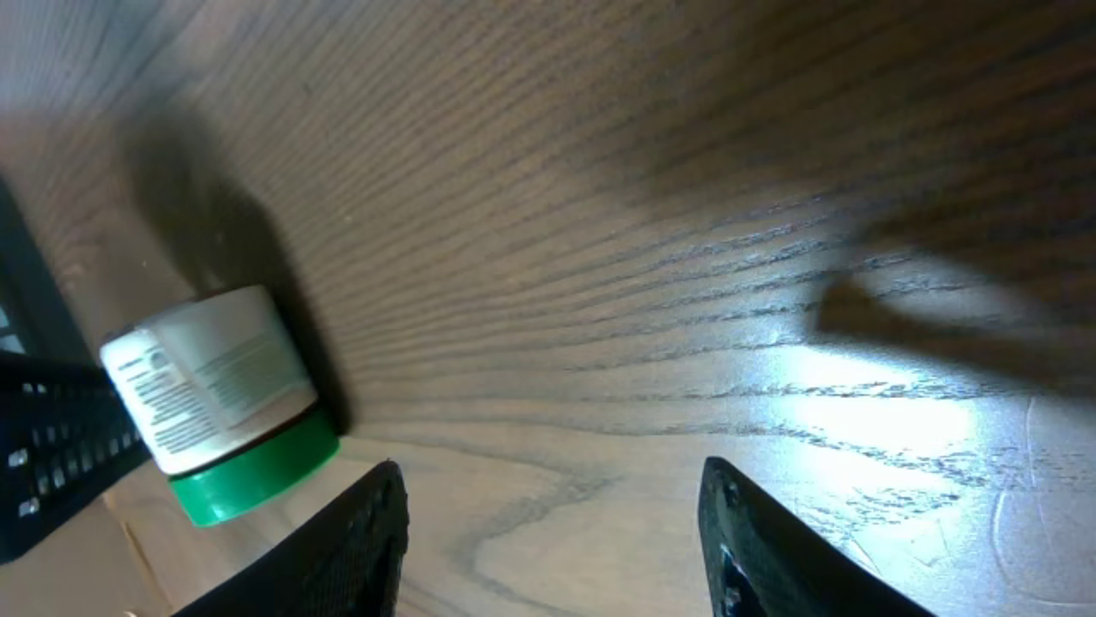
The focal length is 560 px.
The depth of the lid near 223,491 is 22.2 centimeters.
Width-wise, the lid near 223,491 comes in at 2.2 centimeters.
